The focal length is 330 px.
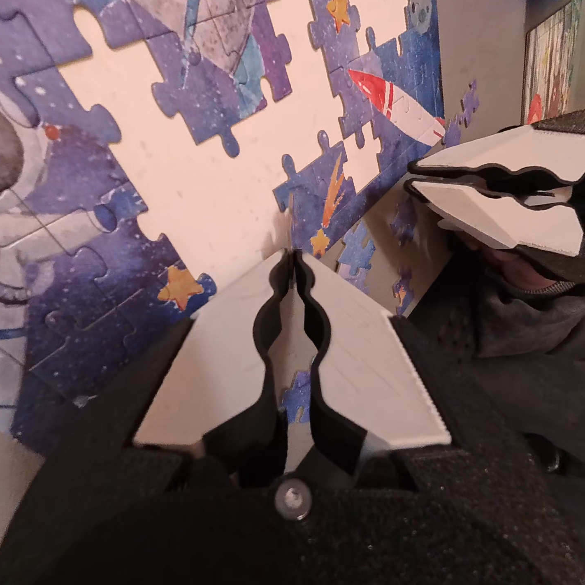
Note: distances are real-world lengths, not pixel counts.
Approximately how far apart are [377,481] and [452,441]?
18 millimetres

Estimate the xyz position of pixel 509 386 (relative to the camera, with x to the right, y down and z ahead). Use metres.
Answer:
(0.216, 0.093, 0.326)

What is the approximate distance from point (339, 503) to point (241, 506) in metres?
0.01

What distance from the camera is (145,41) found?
0.327ft

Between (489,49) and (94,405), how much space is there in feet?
1.28

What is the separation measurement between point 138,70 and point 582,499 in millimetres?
384

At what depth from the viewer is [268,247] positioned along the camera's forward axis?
0.499 ft

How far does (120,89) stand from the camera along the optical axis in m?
0.10

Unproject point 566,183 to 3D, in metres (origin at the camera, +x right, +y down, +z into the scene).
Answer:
(0.145, -0.057, 0.171)

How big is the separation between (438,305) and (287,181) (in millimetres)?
199

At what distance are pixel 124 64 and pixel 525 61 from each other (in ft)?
1.51

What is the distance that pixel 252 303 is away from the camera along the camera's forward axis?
101 millimetres

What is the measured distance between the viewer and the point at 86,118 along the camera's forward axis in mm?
93

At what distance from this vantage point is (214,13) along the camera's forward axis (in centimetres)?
11.2

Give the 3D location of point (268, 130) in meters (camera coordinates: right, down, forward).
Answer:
(-0.010, -0.069, 0.140)

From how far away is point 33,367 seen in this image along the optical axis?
9.8 cm

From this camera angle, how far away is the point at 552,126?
16.5 centimetres

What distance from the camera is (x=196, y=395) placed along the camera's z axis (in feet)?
0.24
